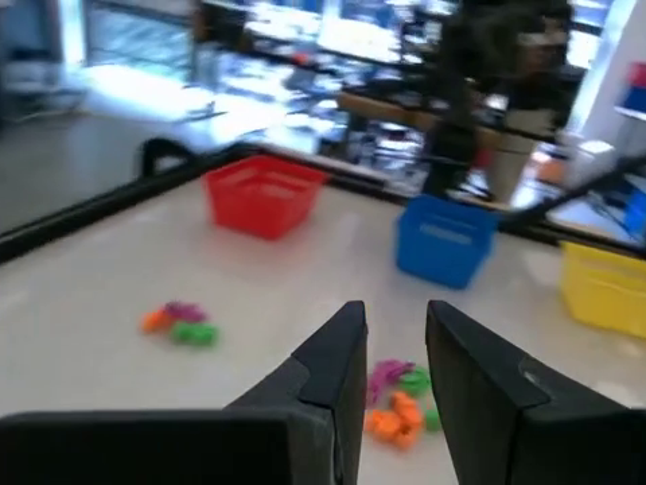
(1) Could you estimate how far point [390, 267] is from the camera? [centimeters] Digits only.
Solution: 53.7
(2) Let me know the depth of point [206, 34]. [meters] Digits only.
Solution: 3.958
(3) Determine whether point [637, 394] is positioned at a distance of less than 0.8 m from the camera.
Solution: Yes.
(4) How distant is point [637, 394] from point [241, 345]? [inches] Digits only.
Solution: 14.3
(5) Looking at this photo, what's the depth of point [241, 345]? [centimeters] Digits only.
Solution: 36.0
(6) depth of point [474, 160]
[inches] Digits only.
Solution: 27.3
